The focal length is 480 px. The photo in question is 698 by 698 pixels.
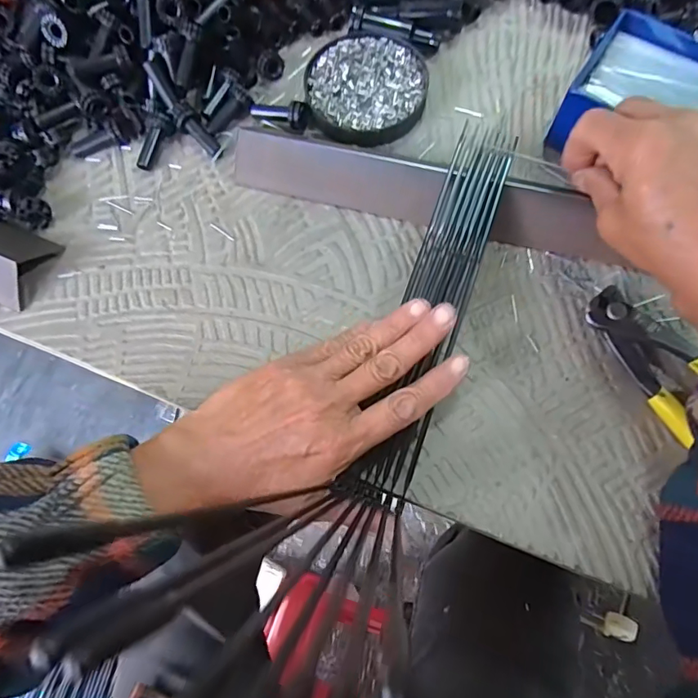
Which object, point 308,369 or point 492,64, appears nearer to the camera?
point 308,369

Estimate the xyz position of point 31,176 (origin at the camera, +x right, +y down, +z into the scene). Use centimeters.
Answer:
(-21.3, -11.6, 32.5)

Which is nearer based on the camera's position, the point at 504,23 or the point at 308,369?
the point at 308,369

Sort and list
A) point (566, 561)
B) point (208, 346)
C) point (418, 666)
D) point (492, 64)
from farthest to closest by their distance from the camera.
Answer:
point (418, 666), point (492, 64), point (208, 346), point (566, 561)

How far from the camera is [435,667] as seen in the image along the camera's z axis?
1.373 feet

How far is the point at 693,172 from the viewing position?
0.687ft

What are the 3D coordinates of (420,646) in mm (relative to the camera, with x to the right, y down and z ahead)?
(64, 267, 435)

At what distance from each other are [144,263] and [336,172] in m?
0.139

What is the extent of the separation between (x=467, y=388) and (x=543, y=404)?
4.3 centimetres

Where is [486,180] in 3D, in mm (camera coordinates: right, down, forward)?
(83, -101, 291)

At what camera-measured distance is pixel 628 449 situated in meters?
0.268

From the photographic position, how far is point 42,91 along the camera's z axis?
337mm

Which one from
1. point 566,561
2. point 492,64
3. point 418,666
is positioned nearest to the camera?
point 566,561

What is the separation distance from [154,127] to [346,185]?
13.9 centimetres

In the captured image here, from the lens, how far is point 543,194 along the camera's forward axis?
0.979 ft

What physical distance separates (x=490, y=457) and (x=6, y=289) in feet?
1.000

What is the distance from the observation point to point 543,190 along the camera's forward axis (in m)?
0.298

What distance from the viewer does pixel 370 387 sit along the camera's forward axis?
25.5 cm

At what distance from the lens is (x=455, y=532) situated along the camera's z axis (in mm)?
487

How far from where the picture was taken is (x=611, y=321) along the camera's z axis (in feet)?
0.909

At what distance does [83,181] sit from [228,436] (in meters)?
0.221

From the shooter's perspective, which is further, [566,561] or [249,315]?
[249,315]

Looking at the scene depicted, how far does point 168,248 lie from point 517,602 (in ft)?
1.266
